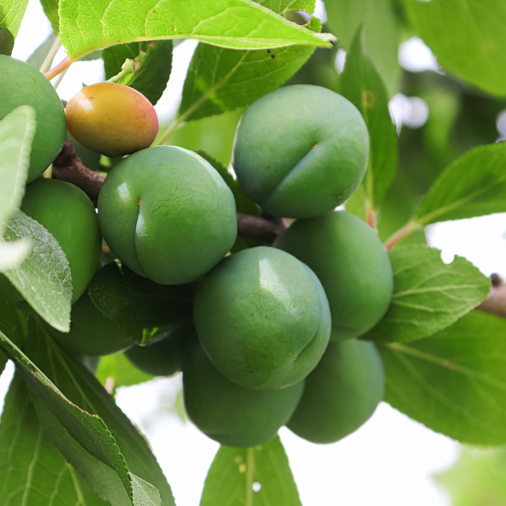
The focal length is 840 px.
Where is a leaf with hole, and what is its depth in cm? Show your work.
Pixel: (427, 294)
Edges: (363, 337), (472, 264)
Apparent span = √((472 - 363)² + (337 - 264)²) = 131 px
Physical span ≈ 4.0 cm
Depth = focal length · physical span / apparent span = 840 · 4.0 / 131 = 25.6 cm
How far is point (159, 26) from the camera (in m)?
0.200
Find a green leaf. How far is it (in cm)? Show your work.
Pixel: (374, 117)
Edges: (359, 29), (378, 207)
Apparent span = √((378 - 359)² + (207 - 29)²) = 179 px
Physical span ≈ 6.3 cm
Depth = focal length · physical span / apparent span = 840 · 6.3 / 179 = 29.6 cm
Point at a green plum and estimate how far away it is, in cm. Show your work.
Pixel: (262, 318)
Edges: (235, 253), (290, 384)
Apparent span = √((290 - 235)² + (384 - 253)²) = 142 px
Physical span ≈ 3.7 cm
Depth = focal length · physical span / apparent span = 840 · 3.7 / 142 = 21.9 cm
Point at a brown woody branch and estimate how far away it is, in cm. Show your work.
Pixel: (95, 181)
Edges: (53, 165), (278, 234)
Apparent span = √((278 - 53)² + (234 - 165)²) = 235 px
Physical span ≈ 6.3 cm
Depth = focal length · physical span / apparent span = 840 · 6.3 / 235 = 22.5 cm
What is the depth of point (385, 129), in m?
0.299
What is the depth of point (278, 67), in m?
0.243
